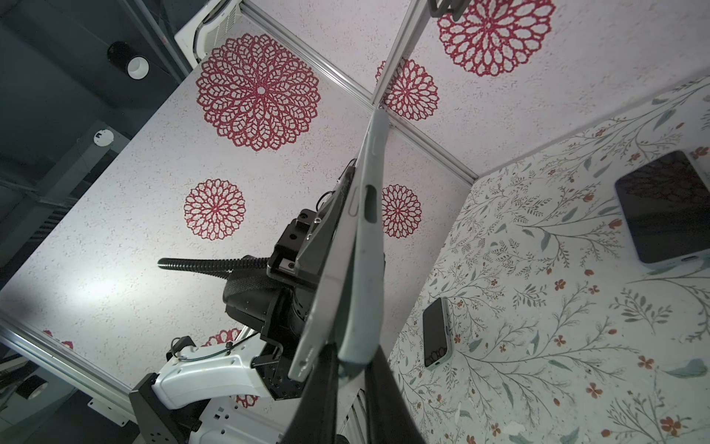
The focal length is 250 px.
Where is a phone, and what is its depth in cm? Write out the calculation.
Position in the image: (435, 316)
Opposite edges: (435, 300), (438, 365)
Size in pixels = sqrt((438 - 435)^2 + (365 - 300)^2) = 65 px
Real size ≈ 14.5 cm
Distance from the camera = focal length * real size / size in pixels = 250 * 14.5 / 65 = 55.8 cm
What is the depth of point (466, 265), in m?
0.604
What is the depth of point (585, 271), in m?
0.345
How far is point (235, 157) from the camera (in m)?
0.759
